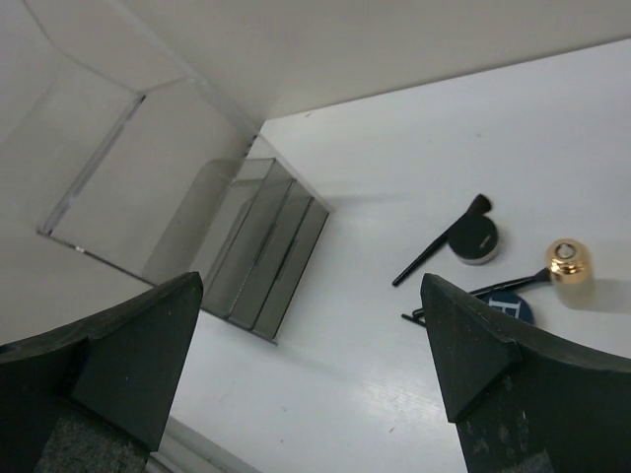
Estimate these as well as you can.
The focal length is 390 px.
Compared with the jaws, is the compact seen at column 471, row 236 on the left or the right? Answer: Pretty sure it's right.
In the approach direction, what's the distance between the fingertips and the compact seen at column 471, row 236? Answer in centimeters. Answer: Around 23.3cm forward.
